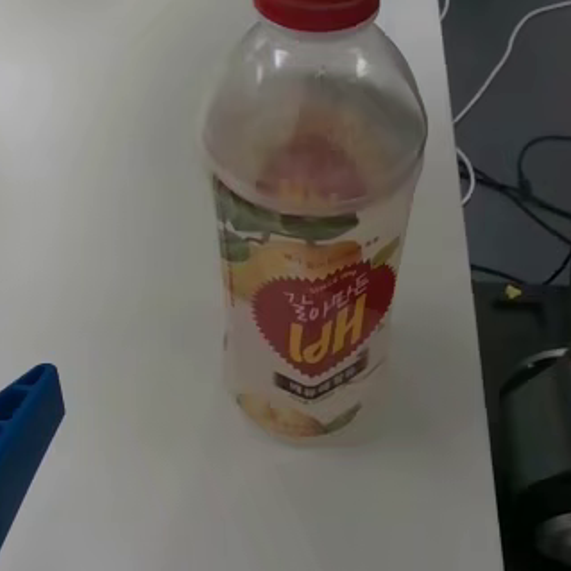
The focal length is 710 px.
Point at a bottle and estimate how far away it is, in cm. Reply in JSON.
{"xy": [315, 196], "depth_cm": 18.7}
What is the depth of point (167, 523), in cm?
26.6
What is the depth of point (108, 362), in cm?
31.5
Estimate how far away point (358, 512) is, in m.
0.271
